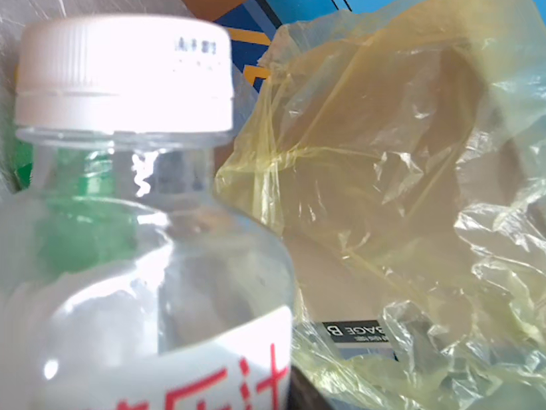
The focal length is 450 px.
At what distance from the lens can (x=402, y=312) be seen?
246 millimetres

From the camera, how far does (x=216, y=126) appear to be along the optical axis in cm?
7.9

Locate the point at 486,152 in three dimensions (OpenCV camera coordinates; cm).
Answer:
(8.7, -2.4, 23.9)

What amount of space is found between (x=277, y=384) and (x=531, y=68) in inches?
8.52

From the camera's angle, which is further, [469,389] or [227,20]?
[227,20]

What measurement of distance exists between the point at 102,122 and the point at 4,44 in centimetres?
28.3

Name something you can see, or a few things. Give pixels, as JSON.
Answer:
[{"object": "white-capped bottle", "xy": [116, 286]}]

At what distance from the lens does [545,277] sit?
245 millimetres

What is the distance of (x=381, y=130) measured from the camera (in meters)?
0.247

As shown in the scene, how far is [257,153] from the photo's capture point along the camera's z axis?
0.253 metres

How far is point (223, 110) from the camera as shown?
0.081m

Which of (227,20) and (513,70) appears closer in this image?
(513,70)

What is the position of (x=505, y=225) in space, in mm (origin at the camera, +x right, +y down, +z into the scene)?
(92, 5, 239)

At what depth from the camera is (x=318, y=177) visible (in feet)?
0.842

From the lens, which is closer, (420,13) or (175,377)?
(175,377)

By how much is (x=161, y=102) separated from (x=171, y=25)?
0.039ft

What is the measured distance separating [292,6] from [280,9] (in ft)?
0.048

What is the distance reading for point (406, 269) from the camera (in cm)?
24.8
